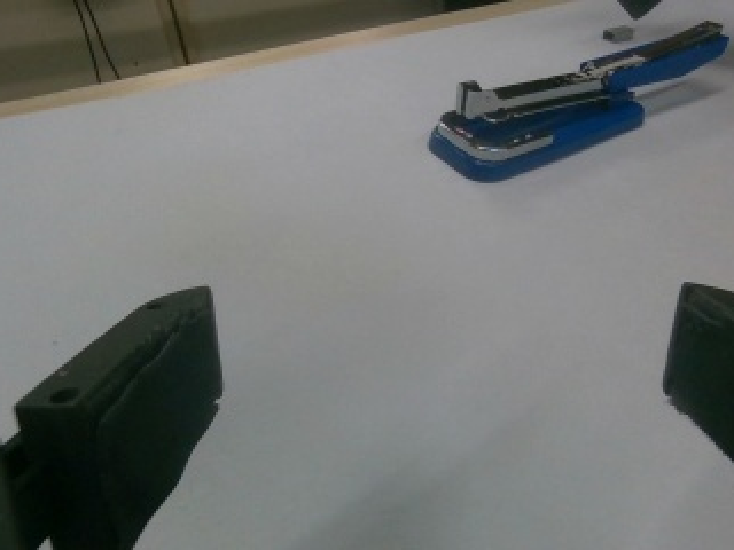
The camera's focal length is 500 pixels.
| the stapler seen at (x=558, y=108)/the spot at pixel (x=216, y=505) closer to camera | The spot at pixel (x=216, y=505). |
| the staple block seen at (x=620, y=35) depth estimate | 41.0 centimetres. |
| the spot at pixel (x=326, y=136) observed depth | 29.9 centimetres. |
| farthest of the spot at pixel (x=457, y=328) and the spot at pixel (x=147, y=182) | The spot at pixel (x=147, y=182). |
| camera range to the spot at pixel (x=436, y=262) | 21.2 centimetres. |
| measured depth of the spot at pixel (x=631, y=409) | 15.7 centimetres. |
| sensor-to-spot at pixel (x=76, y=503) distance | 6.3 centimetres. |
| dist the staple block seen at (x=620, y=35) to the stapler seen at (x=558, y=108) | 20.6 centimetres. |
